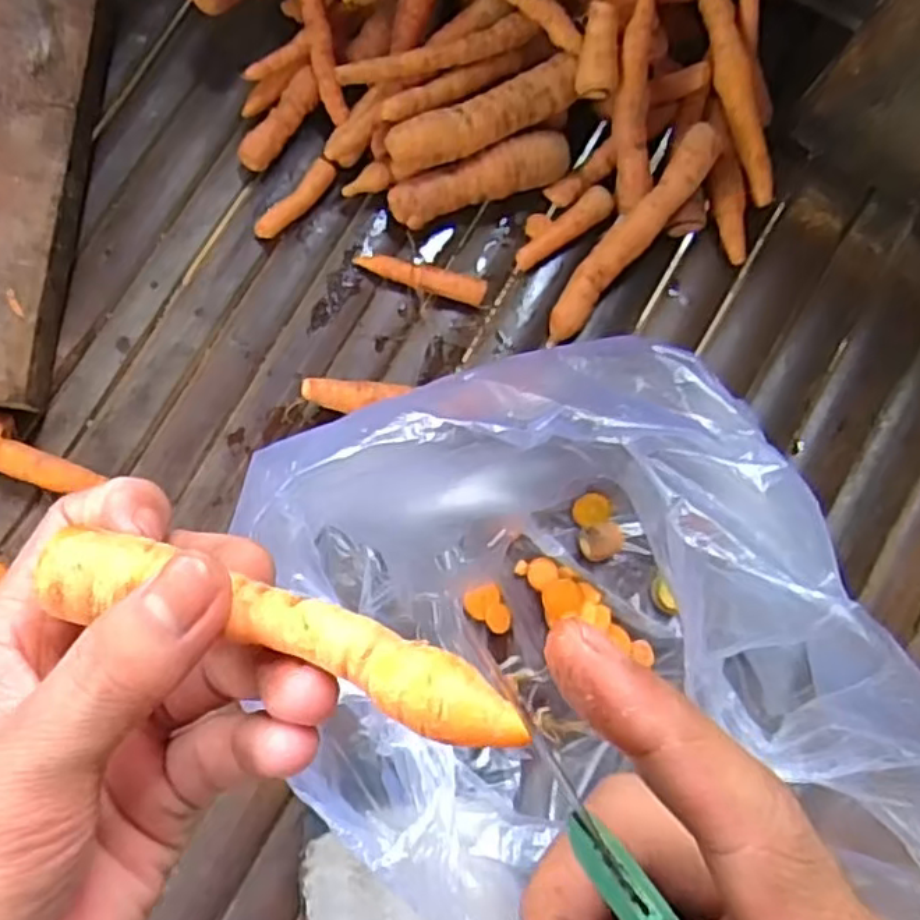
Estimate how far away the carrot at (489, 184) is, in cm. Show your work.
Edge pixels: (388, 208), (570, 148)
Actual size ≈ 9.6 cm
Size in pixels = √((570 - 388)² + (208 - 148)²) = 192 px
Focal length ≈ 820 px
Distance from the camera = focal length × actual size / size in pixels = 820 × 9.6 / 192 = 41.0 cm
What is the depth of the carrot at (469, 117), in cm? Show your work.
Edge pixels: (389, 158), (574, 76)
Actual size ≈ 9.7 cm
Size in pixels = √((574 - 389)² + (158 - 76)²) = 202 px
Distance from the camera = focal length × actual size / size in pixels = 820 × 9.7 / 202 = 39.4 cm
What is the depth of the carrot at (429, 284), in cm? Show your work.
Edge pixels: (354, 258), (487, 295)
Actual size ≈ 7.0 cm
Size in pixels = √((487 - 354)² + (295 - 258)²) = 138 px
Distance from the camera = focal length × actual size / size in pixels = 820 × 7.0 / 138 = 41.6 cm
